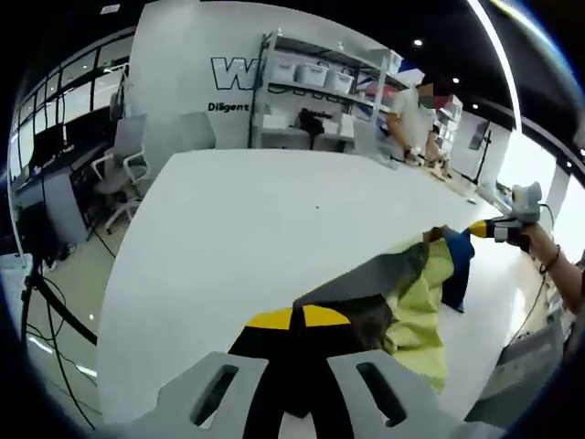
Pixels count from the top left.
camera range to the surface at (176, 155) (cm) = 74.8
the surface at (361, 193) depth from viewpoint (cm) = 64.3
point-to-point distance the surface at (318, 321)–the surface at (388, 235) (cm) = 42.1
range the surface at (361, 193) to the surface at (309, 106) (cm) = 235.9
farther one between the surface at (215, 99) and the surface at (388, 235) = surface at (215, 99)
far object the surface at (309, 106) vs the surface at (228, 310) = surface at (309, 106)
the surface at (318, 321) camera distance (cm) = 8.8
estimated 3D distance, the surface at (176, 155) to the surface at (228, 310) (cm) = 81.2
